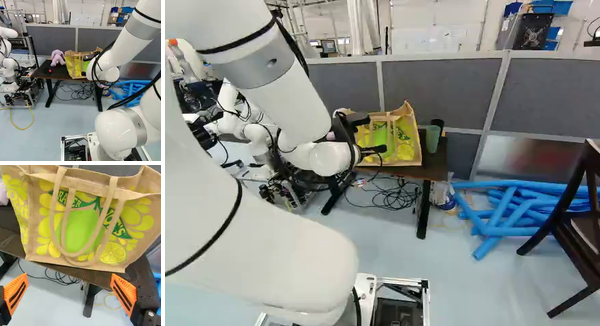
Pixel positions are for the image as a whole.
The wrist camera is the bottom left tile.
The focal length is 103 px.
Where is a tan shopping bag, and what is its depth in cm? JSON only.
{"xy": [80, 227], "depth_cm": 38.5}
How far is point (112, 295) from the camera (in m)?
1.089
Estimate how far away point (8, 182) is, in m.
0.309
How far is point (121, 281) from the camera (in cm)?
15.3
